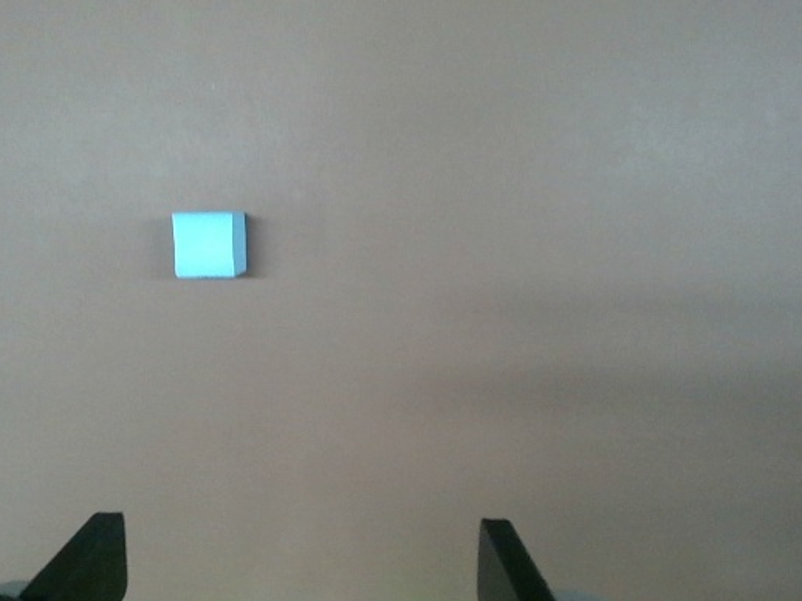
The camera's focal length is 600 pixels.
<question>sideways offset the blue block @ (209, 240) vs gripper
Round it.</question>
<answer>12cm left</answer>
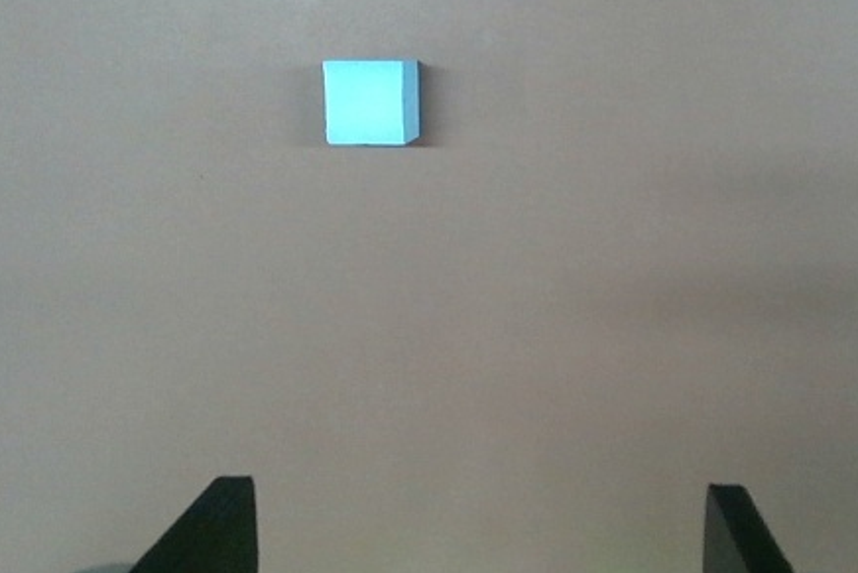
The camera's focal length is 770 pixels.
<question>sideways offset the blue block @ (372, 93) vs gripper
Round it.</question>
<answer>10cm left</answer>
